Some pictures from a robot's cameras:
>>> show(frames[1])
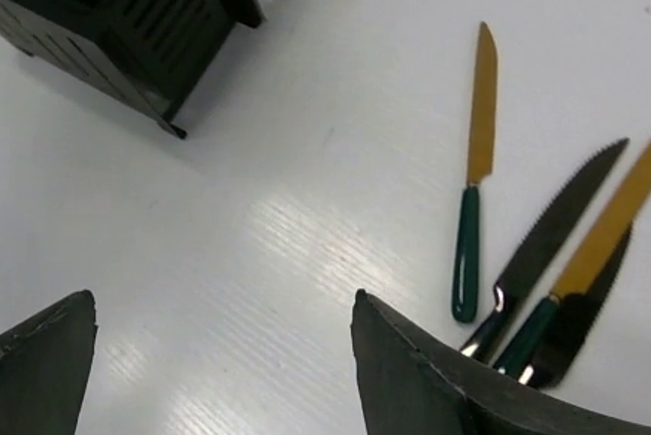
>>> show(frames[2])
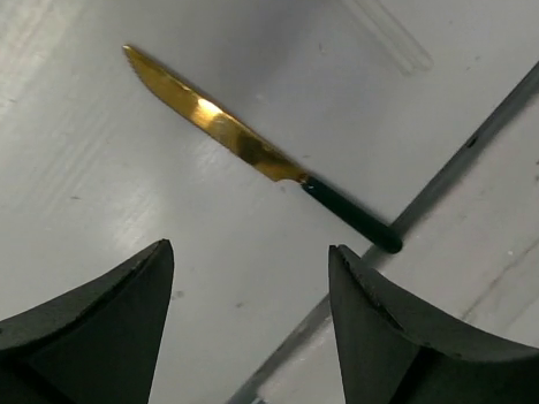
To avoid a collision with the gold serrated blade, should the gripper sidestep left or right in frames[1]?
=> left
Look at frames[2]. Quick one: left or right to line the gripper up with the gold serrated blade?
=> left
